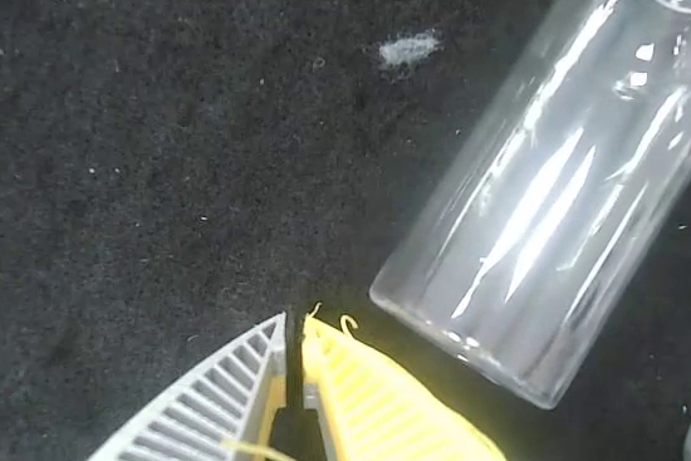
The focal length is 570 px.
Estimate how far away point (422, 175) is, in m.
0.138
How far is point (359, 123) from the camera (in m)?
0.136
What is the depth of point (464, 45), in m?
0.137
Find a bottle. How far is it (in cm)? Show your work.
Pixel: (511, 269)
Edges: (498, 92), (674, 202)
Size in pixels = sqrt((674 - 498)^2 + (202 - 92)^2) = 208 px
True size: about 5.1 cm
Depth = focal length * true size / size in pixels = 570 * 5.1 / 208 = 14.0 cm
